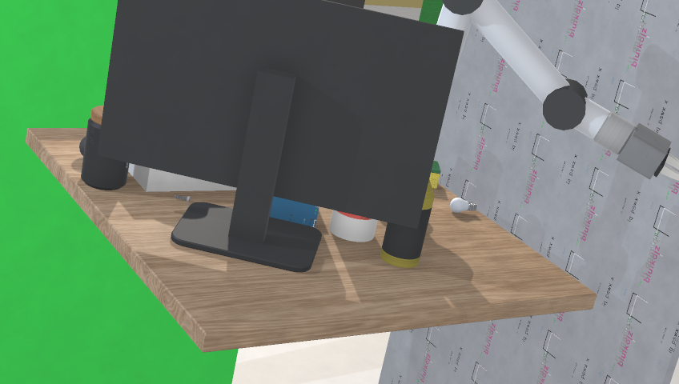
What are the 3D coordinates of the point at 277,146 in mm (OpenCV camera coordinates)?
(-93, -68, 1870)

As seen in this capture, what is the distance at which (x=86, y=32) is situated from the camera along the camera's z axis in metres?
2.553

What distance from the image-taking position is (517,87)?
2.510 meters

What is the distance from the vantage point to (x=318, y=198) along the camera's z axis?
191.8 centimetres

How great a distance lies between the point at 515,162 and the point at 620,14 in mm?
401

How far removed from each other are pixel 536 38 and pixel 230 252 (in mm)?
894

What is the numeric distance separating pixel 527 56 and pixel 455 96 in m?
0.644

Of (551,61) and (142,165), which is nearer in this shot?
(142,165)

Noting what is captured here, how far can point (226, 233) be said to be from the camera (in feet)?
6.357

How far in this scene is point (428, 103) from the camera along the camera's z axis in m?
1.846

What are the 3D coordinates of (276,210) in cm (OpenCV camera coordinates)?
(-10.3, 3.1, 203.4)

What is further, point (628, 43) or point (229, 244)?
point (628, 43)

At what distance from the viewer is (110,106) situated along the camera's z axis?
1.908m

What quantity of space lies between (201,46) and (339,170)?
27.9cm

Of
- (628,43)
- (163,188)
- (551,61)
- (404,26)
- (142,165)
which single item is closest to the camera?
(404,26)

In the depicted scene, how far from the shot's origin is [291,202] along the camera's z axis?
2.028m

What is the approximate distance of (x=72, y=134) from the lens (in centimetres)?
223.3
